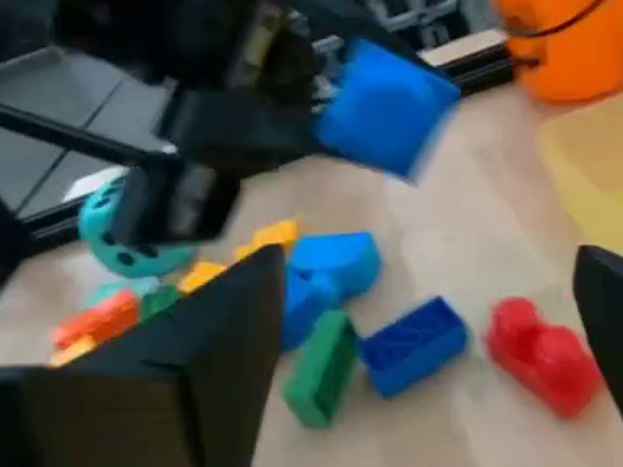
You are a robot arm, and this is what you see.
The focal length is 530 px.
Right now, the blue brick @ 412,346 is 8.5 inches from the gripper tips.
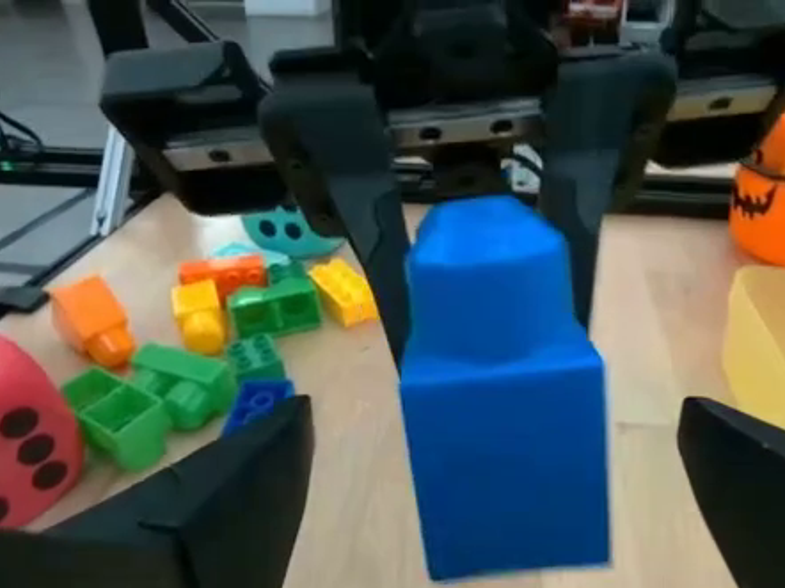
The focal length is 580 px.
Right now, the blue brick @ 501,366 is 0.7 inches from the gripper tips.
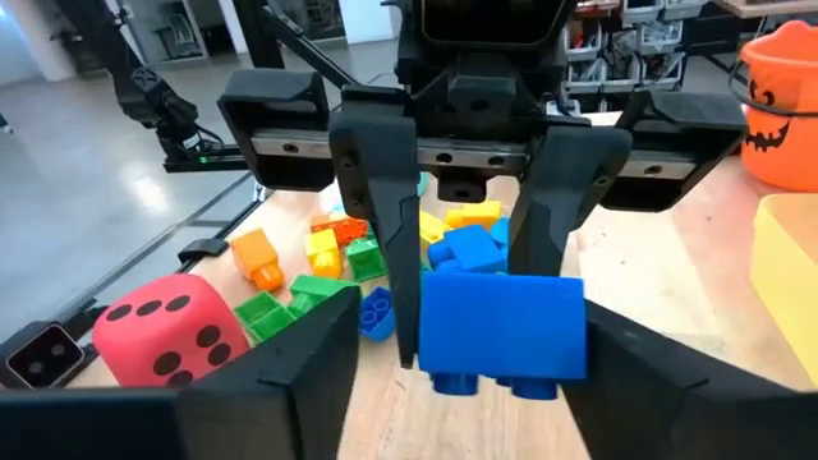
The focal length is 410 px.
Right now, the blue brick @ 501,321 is 1.0 inches from the gripper tips.
